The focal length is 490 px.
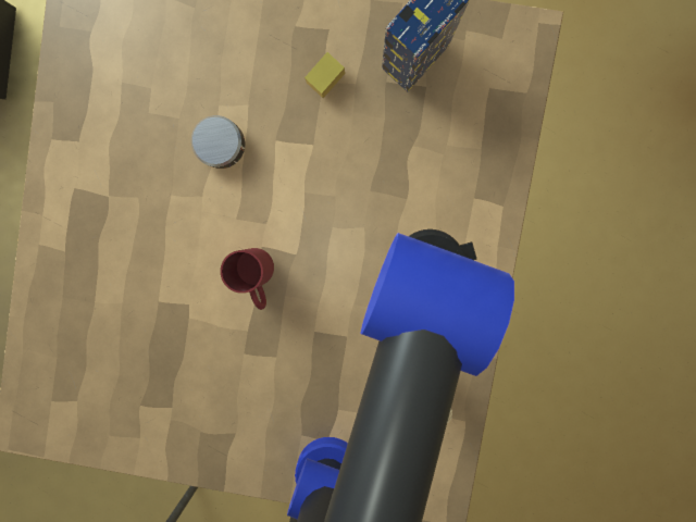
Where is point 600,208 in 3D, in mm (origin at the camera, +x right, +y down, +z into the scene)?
(870, -181, 1670)

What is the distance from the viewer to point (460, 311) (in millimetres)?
353

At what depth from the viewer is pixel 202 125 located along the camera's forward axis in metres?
0.807

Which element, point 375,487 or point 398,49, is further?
point 398,49

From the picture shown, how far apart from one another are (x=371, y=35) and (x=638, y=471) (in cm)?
175.5

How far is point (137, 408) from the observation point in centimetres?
87.9

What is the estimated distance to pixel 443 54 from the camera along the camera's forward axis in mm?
819

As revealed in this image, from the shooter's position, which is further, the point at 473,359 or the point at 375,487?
the point at 473,359

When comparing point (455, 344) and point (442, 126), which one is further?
point (442, 126)

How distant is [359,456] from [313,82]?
24.85 inches

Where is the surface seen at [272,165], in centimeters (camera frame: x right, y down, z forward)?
(-13.1, -16.5, 84.2)

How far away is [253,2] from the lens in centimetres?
82.5

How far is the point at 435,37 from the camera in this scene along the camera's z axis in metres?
0.655

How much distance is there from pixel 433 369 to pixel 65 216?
775mm

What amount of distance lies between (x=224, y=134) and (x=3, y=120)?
4.599 ft

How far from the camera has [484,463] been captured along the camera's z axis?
174.4cm

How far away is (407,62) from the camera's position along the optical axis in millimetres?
706

